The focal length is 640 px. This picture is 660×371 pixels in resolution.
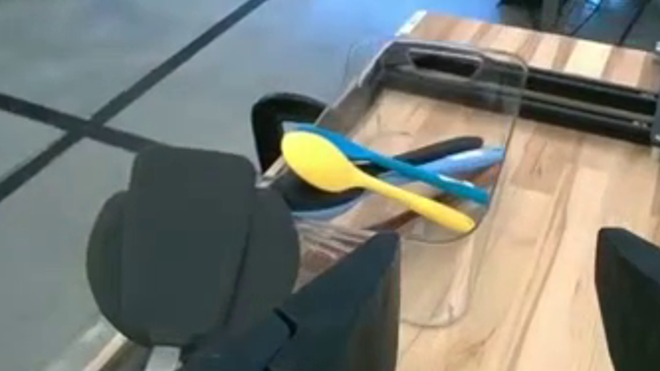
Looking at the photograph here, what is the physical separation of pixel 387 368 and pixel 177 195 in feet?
1.169

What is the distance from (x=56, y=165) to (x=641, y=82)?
1.831m

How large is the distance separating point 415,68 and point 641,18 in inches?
74.01

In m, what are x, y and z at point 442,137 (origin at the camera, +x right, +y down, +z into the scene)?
(0.118, -0.050, 0.659)

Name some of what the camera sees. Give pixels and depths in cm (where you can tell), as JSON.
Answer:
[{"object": "clear container", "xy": [439, 286]}, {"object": "yellow spoon", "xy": [373, 177], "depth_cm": 49.5}]

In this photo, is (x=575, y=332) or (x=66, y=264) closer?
(x=575, y=332)

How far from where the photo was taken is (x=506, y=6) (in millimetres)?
2555

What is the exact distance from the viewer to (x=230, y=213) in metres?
0.434

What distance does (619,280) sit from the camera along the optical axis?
0.088 meters

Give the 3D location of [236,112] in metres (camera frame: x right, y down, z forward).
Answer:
(-0.302, -0.250, 2.240)

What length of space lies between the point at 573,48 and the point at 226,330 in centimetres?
56.0

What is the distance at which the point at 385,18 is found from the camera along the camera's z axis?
2.633m

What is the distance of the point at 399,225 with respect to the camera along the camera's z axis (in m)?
0.572

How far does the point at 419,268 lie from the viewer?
1.762ft

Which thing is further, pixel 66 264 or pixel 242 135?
pixel 242 135

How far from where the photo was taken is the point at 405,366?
47.1cm

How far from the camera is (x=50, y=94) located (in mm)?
2423

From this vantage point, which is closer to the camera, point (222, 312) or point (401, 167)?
point (222, 312)
